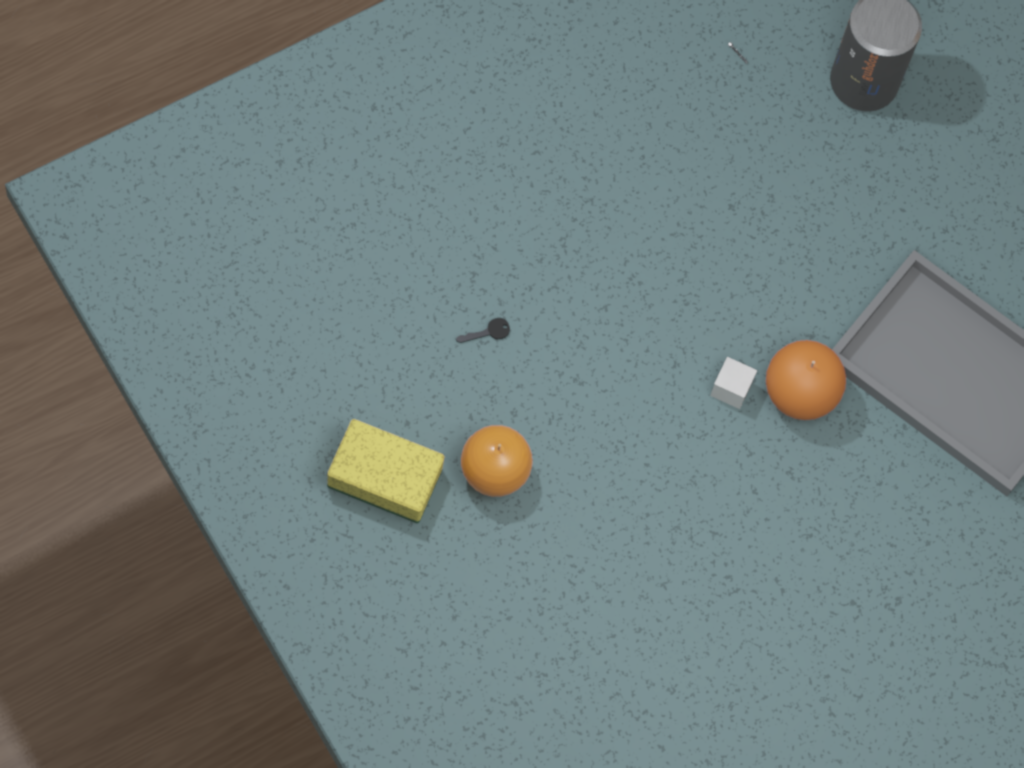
Estimate the true distance between the can at x=875, y=53 and the sponge at x=385, y=471. Give it in feet.
1.9
How far is the key at x=490, y=330 away from the surface at x=957, y=390 in feet?
1.4
Estimate the camera's range to the cube at x=733, y=383. Give it in feet.
9.5
How far is the key at x=490, y=330 from me, looking through this camera in feet?
9.6
What is the depth value of the sponge at x=385, y=471 in feet?
9.3
Estimate the camera's range to the can at x=875, y=53. Give it in feet.
9.7
